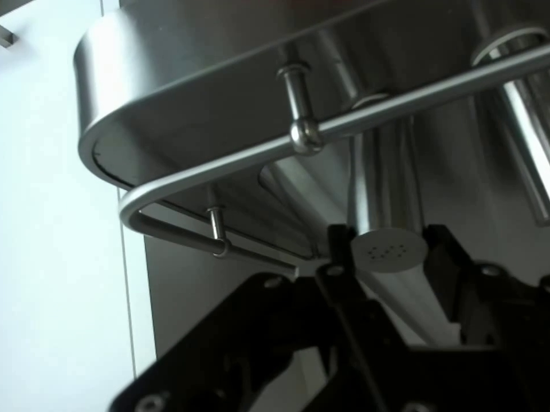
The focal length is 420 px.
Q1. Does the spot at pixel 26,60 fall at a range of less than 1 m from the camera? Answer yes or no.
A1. Yes.

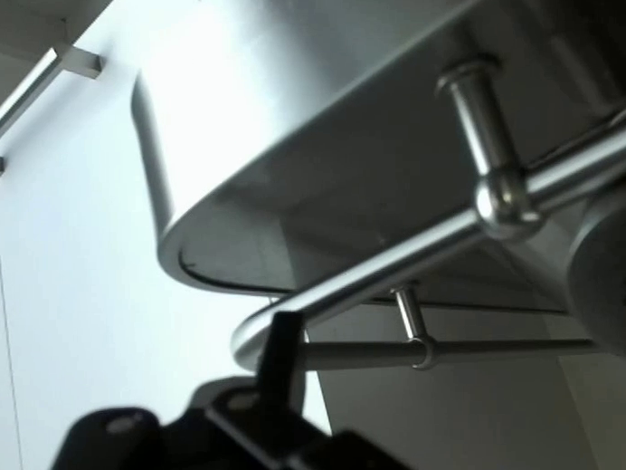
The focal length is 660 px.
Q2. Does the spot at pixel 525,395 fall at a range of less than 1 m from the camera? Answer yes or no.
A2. Yes.

